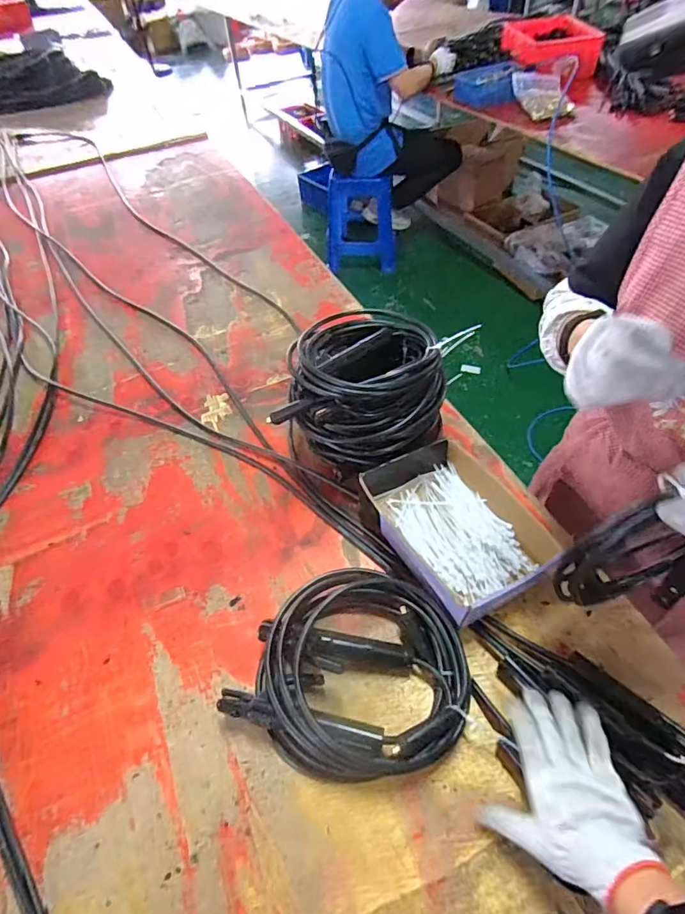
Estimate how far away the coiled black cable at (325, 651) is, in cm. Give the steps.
Opposite edges: (259, 626), (458, 742)
Real size ≈ 28.2 cm
Size in the image = √((458 − 259)² + (742 − 626)²) = 230 px
Focal length ≈ 490 px
Distance = focal length × real size / size in the image = 490 × 28.2 / 230 = 60.1 cm
